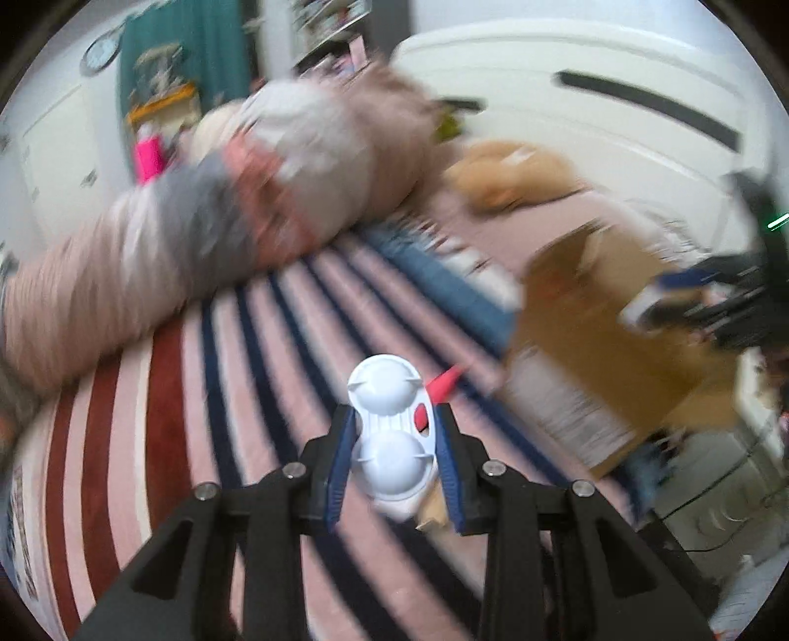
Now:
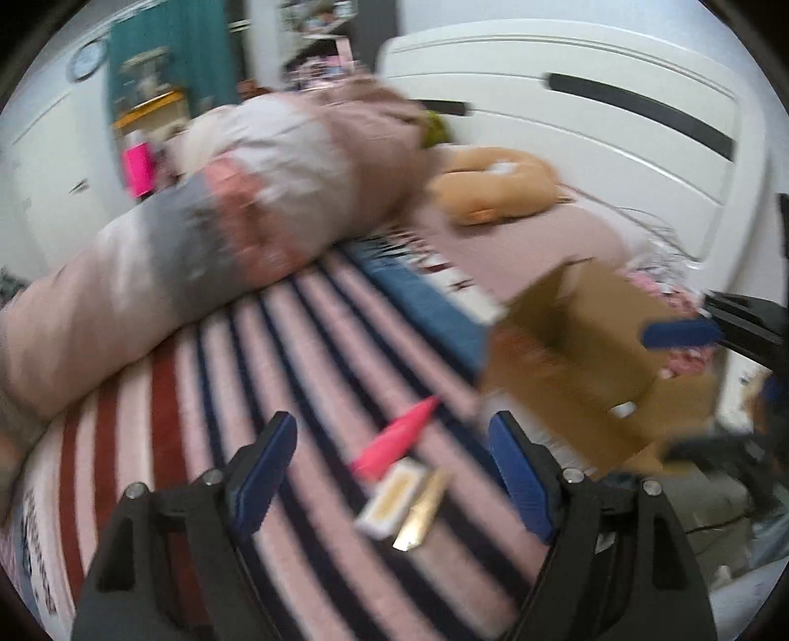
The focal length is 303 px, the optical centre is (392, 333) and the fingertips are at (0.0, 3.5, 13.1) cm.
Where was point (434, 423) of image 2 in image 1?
[457, 395]
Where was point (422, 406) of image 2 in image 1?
[444, 377]
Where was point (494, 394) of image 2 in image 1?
[522, 362]
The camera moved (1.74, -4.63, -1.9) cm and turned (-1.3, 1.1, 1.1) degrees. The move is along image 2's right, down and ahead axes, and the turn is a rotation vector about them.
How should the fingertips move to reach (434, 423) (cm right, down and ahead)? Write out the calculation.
Match in image 1: (457, 395)
Lens distortion: small
Without the rotation = (457, 395) rotated by (1.3, -1.1, -1.1) degrees = (452, 386)
Parallax in y = 386 - 423 = -37 px
Pixels from centre = 386 - 333 = 53 px
Depth = (focal length * move down - pixels from centre * move ahead) / parallax = (303 * (-4.63) - 53 * (-1.9)) / (-37) = (-1402.89 - (-100.7)) / (-37) = -1302.19 / (-37) = 35.2 cm
Right of the camera ~ 5.0 cm
Down from the camera ~ 10.8 cm
Offset = (right, down, depth) - fingertips = (5.0, 10.8, 35.2) - (0.0, 3.5, 13.1) = (5.0, 7.3, 22.1) cm
If I closed now, would that point be between the fingertips? no
